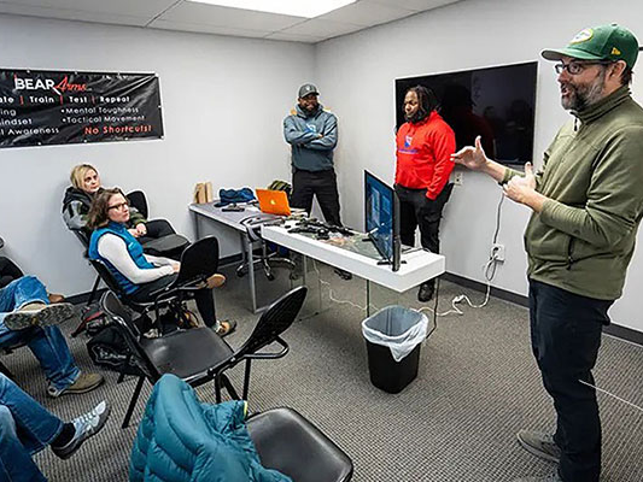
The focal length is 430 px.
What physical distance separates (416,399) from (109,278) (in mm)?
1851

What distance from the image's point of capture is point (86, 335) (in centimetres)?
319

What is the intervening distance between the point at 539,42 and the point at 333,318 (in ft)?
8.07

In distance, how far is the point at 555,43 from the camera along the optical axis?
2852 mm

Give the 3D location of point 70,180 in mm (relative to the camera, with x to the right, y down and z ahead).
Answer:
(-2115, -513, 3640)

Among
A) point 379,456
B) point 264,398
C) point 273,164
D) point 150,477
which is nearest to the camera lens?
point 150,477

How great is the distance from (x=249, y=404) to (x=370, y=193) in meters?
1.36

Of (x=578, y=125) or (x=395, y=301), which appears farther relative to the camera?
(x=395, y=301)

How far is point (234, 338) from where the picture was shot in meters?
3.12

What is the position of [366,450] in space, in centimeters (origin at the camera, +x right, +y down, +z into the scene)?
(21, 98, 201)

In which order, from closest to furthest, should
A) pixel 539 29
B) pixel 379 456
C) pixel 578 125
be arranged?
pixel 578 125 → pixel 379 456 → pixel 539 29

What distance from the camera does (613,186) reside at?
129cm

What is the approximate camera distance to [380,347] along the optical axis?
2317 millimetres

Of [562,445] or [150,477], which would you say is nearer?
[150,477]

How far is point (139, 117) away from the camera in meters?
3.91

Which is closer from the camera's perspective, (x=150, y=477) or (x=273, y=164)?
(x=150, y=477)

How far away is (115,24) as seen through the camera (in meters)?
3.64

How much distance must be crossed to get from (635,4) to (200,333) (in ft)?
10.0

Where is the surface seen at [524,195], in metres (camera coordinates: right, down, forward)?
(0.70, -0.16, 1.47)

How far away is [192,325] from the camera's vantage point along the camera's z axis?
9.34 feet

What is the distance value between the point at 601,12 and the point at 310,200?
9.10 ft

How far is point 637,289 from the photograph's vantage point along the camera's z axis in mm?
2749

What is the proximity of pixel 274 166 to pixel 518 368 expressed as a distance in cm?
327
